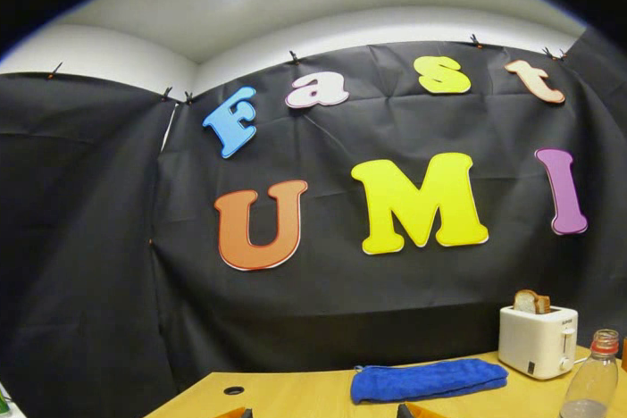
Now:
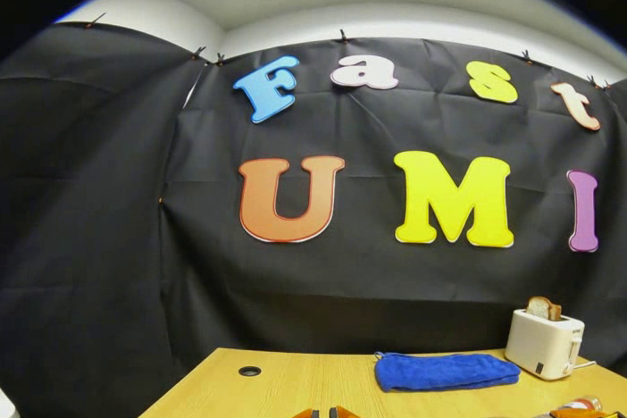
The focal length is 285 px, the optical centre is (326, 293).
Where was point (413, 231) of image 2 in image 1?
[380, 242]
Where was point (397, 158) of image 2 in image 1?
[355, 171]
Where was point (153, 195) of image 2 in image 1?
[143, 237]
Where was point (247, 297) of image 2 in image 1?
[234, 323]
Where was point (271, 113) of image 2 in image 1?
[237, 147]
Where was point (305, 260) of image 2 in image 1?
[281, 283]
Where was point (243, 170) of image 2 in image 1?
[218, 205]
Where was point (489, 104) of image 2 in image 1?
[442, 99]
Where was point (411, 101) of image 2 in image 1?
[363, 111]
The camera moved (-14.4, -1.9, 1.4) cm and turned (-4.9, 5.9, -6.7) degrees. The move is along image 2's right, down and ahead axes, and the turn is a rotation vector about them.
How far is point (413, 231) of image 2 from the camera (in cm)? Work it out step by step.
Match in image 1: (380, 242)
Lens distortion: too large to triangulate
Estimated depth: about 72.5 cm
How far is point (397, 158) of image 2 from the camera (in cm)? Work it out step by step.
Match in image 1: (355, 171)
Lens distortion: too large to triangulate
Estimated depth: about 70.9 cm
